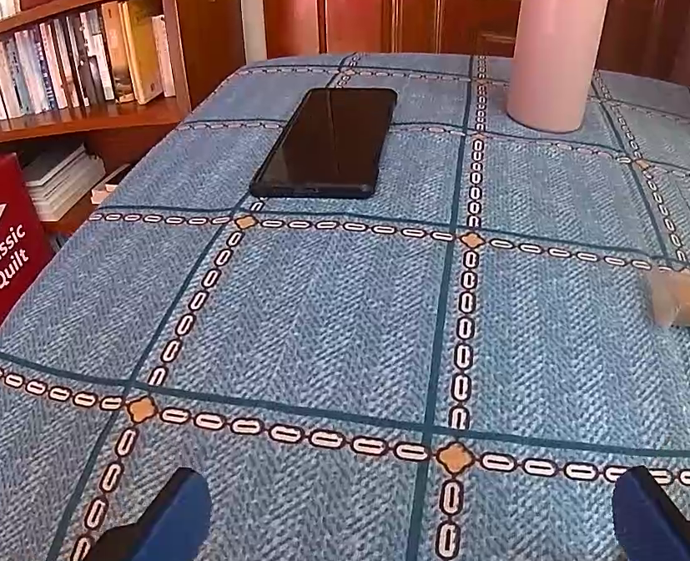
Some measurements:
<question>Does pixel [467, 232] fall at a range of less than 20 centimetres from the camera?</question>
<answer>No</answer>
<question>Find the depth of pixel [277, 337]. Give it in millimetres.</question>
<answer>223 millimetres</answer>
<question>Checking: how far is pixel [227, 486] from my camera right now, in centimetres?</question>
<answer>17 centimetres</answer>
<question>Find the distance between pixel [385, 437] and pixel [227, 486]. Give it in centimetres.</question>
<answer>6 centimetres</answer>
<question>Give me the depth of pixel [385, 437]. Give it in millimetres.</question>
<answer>181 millimetres</answer>
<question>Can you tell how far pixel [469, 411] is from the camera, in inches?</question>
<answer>7 inches</answer>
